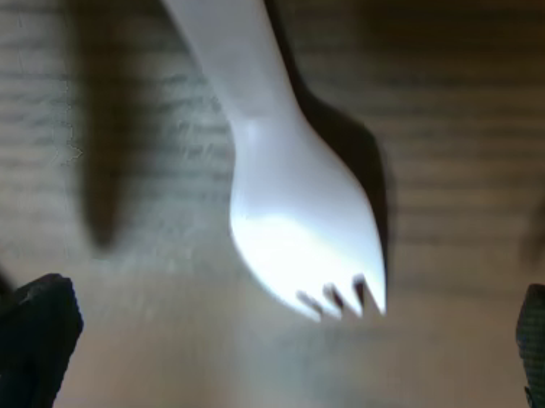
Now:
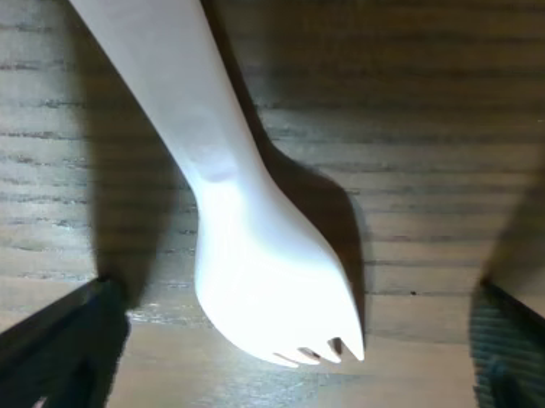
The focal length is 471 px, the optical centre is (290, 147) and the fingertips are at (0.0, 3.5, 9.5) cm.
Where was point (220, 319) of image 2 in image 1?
[252, 254]
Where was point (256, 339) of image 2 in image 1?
[285, 277]
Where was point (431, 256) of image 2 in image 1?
[463, 205]
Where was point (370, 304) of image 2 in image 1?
[394, 254]
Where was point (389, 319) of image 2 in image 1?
[414, 269]
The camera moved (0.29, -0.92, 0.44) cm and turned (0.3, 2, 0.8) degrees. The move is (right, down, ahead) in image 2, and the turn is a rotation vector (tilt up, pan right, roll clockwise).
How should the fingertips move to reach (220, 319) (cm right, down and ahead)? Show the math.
Same point in image 1: (252, 254)
Lens distortion: small
Without the rotation = (252, 254) rotated by (-0.3, -2, -0.8) degrees = (237, 258)
Parallax in y = 258 - 319 = -61 px
Pixels from centre = 258 - 147 = 111 px
Depth = (focal length × move down - pixels from centre × move ahead) / parallax = (471 × (-0.92) - 111 × 0.44) / (-61) = (-433.32 - 48.84) / (-61) = -482.16 / (-61) = 7.9 cm
Right of the camera = (x - centre x) × depth / focal length = (220 - 290) × 7.9 / 471 = -1.2 cm
Down from the camera = (y - centre y) × depth / focal length = (319 - 147) × 7.9 / 471 = 2.9 cm
Offset = (right, down, depth) - fingertips = (-1.2, 2.9, 7.9) - (0.0, 3.5, 9.5) = (-1.2, -0.6, -1.6) cm
Between the fingers? maybe
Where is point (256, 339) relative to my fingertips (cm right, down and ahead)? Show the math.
Same point in image 1: (285, 277)
Lens distortion: small
Without the rotation = (285, 277) rotated by (-0.3, -2, -0.8) degrees = (270, 280)
Parallax in y = 280 - 339 = -59 px
Pixels from centre = 280 - 147 = 133 px
Depth = (focal length × move down - pixels from centre × move ahead) / parallax = (471 × (-0.92) - 133 × 0.44) / (-59) = (-433.32 - 58.52) / (-59) = -491.84 / (-59) = 8.3 cm
Right of the camera = (x - centre x) × depth / focal length = (256 - 290) × 8.3 / 471 = -0.6 cm
Down from the camera = (y - centre y) × depth / focal length = (339 - 147) × 8.3 / 471 = 3.4 cm
Offset = (right, down, depth) - fingertips = (-0.6, 3.4, 8.3) - (0.0, 3.5, 9.5) = (-0.6, -0.1, -1.2) cm
Between the fingers? yes
